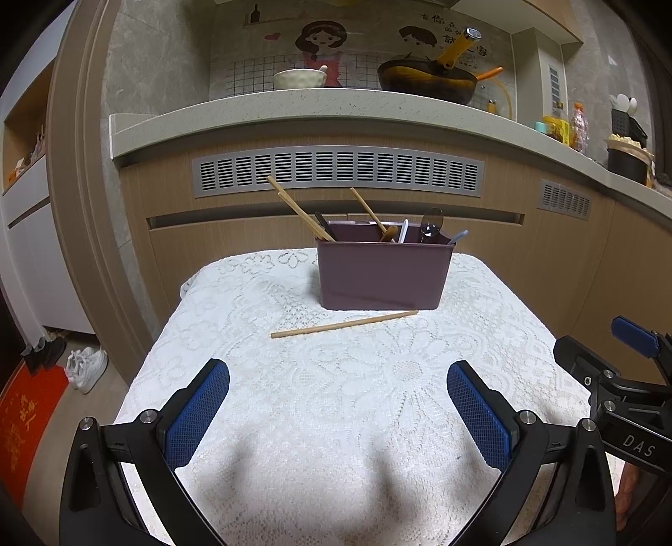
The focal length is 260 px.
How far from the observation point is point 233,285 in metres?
0.422

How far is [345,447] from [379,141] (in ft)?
1.531

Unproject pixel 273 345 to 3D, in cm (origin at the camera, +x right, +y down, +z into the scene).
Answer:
(-7.8, 7.5, 30.3)

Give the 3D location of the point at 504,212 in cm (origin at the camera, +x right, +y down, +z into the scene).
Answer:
(39.3, -16.8, 49.8)

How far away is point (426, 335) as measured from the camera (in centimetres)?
32.0

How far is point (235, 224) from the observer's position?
48.0 cm

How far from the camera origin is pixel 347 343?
1.019 feet

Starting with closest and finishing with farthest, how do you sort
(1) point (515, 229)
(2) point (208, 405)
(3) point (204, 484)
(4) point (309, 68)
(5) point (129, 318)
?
(2) point (208, 405), (3) point (204, 484), (5) point (129, 318), (1) point (515, 229), (4) point (309, 68)

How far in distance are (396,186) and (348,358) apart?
1.104 feet

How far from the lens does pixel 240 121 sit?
1.177 ft

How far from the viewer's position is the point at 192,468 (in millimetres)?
157

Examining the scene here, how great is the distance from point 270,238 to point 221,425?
375mm

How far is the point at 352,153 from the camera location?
425 mm

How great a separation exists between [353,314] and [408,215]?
0.849 feet

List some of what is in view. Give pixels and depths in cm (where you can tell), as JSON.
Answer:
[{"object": "dark pan", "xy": [426, 80], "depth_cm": 48.2}, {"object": "purple utensil holder", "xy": [380, 275], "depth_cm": 33.9}, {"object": "white lace-covered table", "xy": [294, 420]}, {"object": "bowl", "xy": [300, 79], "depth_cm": 39.7}, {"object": "kitchen counter", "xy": [336, 105], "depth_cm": 36.0}]

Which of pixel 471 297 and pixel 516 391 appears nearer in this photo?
pixel 516 391

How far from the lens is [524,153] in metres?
0.420

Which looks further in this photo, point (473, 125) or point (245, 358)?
point (473, 125)
